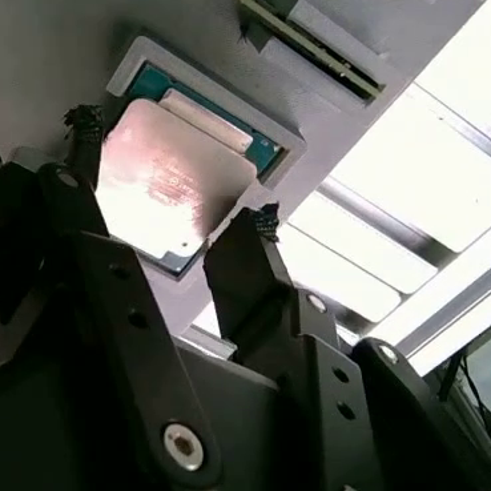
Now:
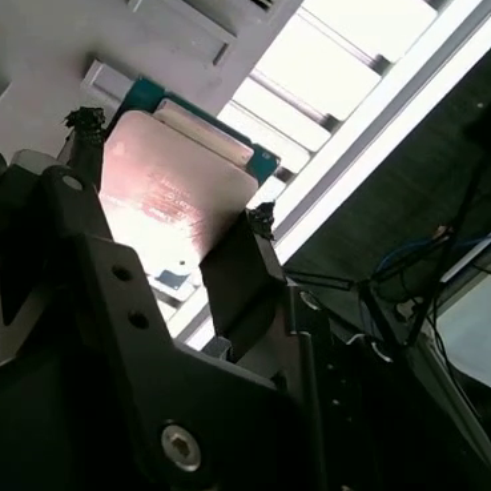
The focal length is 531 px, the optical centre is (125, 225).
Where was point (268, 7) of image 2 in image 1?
[370, 95]
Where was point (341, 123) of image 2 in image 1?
[455, 253]
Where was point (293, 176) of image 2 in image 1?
[371, 325]
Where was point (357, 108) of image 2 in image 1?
[484, 233]
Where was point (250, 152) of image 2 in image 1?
moved
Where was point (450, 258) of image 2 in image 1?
hidden
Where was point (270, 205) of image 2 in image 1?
moved
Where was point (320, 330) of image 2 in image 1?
on the gripper
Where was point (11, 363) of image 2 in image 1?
on the gripper
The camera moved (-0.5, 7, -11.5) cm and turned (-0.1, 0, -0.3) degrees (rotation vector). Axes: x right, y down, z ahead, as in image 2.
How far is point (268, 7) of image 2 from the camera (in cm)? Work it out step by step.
Same point in image 1: (370, 95)
Lens distortion: small
Corrected for the turn = (370, 95) rotated by (0.1, 0, 0.3) degrees = (371, 95)
Disparity in x = 371 - 268 = 103 px
Pixels from centre = 371 - 125 = 246 px
Depth = (focal length * move right - pixels from centre * move ahead) / disparity = (531 * (-0.5) - 246 * (-11.5)) / 103 = (-265.5 - (-2829)) / 103 = 2563.5 / 103 = 24.9 cm
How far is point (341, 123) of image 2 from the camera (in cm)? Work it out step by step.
Same point in image 1: (455, 253)
Lens distortion: too large to triangulate
Estimated depth: about 30.5 cm
